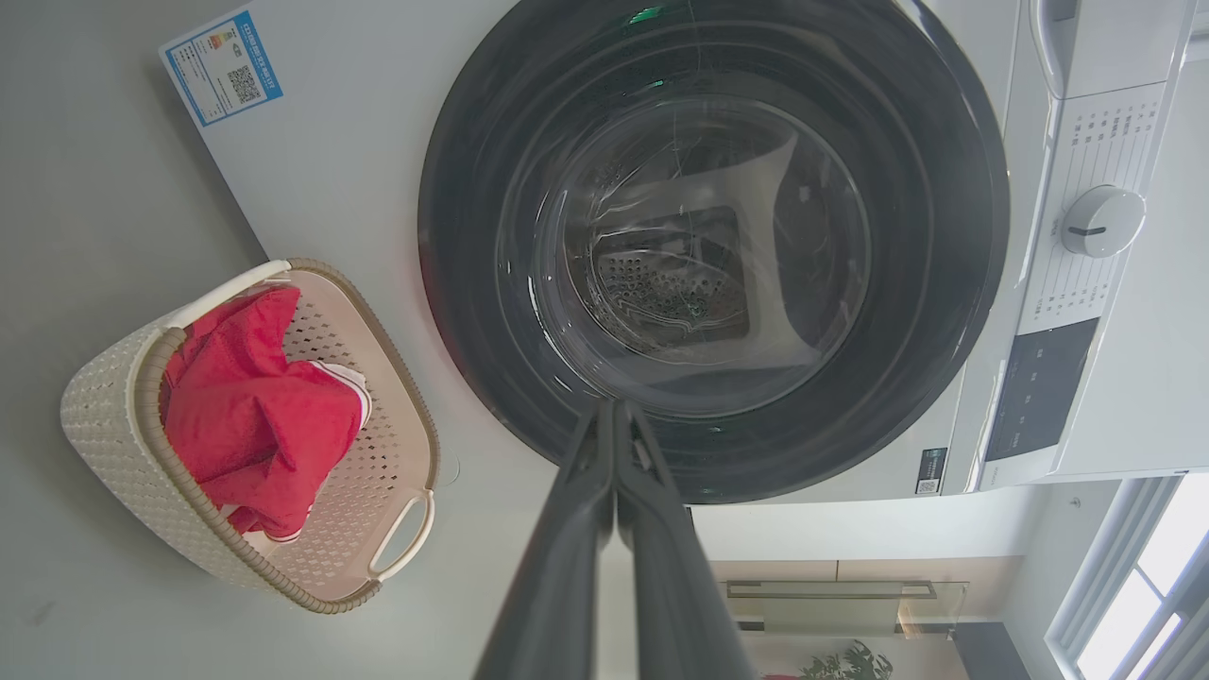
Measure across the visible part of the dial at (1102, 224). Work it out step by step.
Physical span ≈ 5.2 cm
Edge pixels: (1093, 258), (1113, 185)
Span in pixels = √((1113 - 1093)² + (258 - 185)²) = 76 px
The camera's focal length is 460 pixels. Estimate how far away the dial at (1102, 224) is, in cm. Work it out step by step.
Distance = focal length × physical span / span in pixels = 460 × 5.2 / 76 = 31.5 cm
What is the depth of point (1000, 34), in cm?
27.3
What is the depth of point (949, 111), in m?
0.295
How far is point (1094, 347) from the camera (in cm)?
38.0
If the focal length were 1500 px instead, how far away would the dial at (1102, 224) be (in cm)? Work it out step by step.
Distance = focal length × physical span / span in pixels = 1500 × 5.2 / 76 = 102.6 cm
